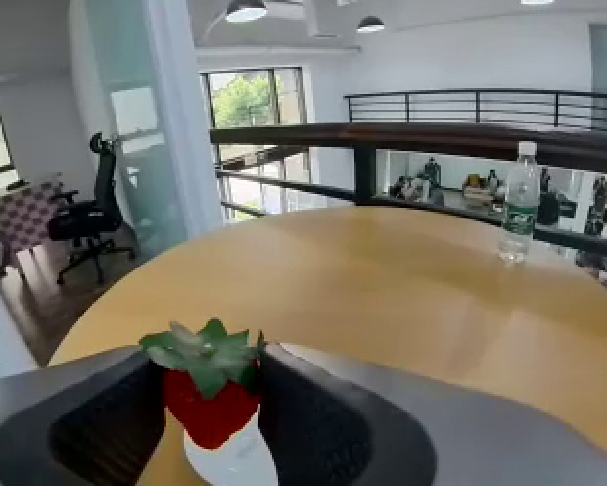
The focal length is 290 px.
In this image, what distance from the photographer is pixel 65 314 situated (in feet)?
5.078

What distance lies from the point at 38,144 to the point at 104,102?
2.345 m

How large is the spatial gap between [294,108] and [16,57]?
5439mm

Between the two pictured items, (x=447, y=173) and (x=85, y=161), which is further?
(x=447, y=173)

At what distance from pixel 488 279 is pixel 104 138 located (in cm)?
241.1

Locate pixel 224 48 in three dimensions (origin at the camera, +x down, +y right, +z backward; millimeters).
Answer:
(-3129, -1136, -3996)

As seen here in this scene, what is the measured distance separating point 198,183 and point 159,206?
375mm

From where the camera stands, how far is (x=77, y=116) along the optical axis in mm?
2927

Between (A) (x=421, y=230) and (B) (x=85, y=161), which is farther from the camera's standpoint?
(B) (x=85, y=161)

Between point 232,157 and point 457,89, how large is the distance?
4.546 metres

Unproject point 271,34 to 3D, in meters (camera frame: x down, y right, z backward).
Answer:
(-3.818, -0.410, -4.655)

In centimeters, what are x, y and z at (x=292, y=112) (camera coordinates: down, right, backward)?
(-290.1, -14.8, -629.3)

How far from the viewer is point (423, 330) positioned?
45.5cm

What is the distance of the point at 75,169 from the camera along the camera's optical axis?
313.9 cm

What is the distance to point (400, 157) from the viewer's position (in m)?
6.169

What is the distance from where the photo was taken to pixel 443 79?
5307 millimetres

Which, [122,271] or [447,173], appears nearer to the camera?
[122,271]

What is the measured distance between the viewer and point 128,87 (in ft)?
3.998

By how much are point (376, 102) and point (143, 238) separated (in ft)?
20.163

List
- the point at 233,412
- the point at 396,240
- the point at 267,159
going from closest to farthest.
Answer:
the point at 233,412
the point at 396,240
the point at 267,159

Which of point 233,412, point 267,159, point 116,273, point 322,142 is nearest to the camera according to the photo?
point 233,412

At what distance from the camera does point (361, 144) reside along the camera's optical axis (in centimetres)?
89.2

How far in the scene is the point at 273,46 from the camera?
477.0cm
